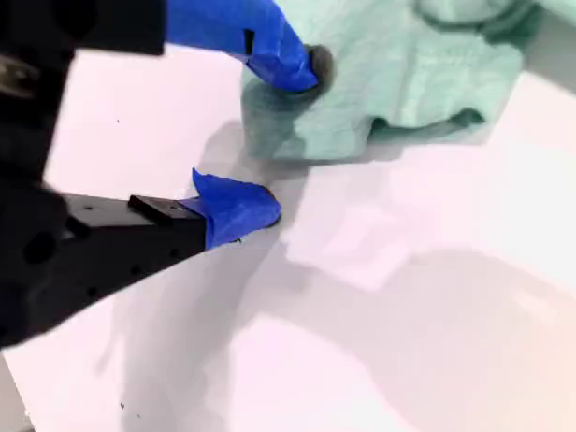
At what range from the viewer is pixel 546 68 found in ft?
0.307

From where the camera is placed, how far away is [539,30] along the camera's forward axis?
9.6 centimetres

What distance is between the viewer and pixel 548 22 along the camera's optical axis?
3.76 inches

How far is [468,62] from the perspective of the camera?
10.0 centimetres

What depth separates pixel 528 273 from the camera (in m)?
0.086

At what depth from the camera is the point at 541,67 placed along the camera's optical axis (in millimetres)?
94

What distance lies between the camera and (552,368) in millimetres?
79

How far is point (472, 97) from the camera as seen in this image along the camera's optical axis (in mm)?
99

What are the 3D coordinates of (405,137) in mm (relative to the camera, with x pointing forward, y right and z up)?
(115, 34, 25)

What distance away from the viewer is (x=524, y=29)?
0.314ft
